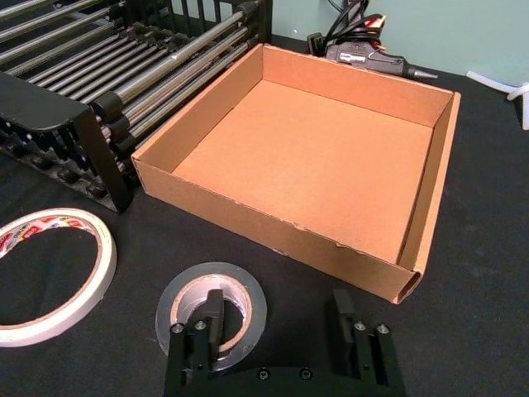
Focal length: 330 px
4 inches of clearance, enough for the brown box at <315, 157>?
nope
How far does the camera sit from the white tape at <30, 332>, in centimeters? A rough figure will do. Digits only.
18
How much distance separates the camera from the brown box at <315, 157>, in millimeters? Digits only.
284
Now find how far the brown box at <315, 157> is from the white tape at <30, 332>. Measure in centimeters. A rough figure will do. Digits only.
23
